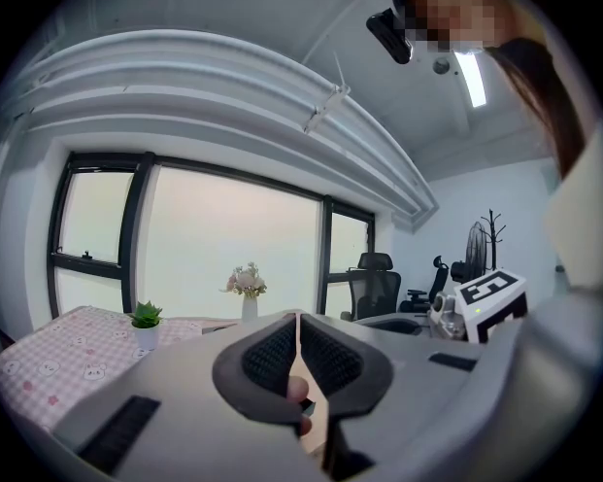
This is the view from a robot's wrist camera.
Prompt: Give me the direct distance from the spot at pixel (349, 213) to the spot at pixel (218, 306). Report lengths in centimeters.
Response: 168.5 centimetres

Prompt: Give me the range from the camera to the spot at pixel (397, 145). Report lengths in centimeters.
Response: 95.8 centimetres

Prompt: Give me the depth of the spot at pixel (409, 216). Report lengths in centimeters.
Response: 229.7 centimetres

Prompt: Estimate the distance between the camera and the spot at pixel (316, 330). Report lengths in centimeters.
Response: 8.5 centimetres

